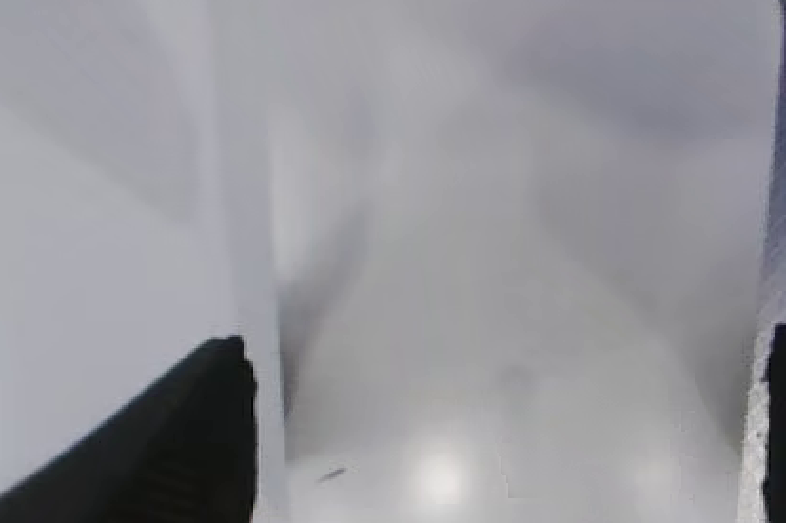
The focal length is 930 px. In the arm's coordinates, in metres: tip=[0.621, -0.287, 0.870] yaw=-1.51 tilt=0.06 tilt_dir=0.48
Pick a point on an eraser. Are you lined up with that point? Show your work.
Eraser: at (516, 250)
Spot straight below the gripper: (507, 356)
Gap right in the picture: about 0.001 m
Gap up in the picture: about 0.015 m
Picture right, in the arm's axes = (cos(yaw), sin(yaw)) = (cos(-1.51), sin(-1.51)) = (0.061, -0.998)
Picture up, in the arm's axes = (-sin(yaw), cos(yaw)) = (0.998, 0.061)
Move = gap right * picture right + gap up * picture up = 0.001 * (0.061, -0.998) + 0.015 * (0.998, 0.061) = (0.015, 0.000) m
Target = tip + move = (0.621, -0.287) + (0.015, 0.000) = (0.636, -0.287) m
Distance to move = sqrt(0.015^2 + 0.000^2) = 0.015 m
Lined up (within 0.02 m)? 0.015 < 0.02, so yes
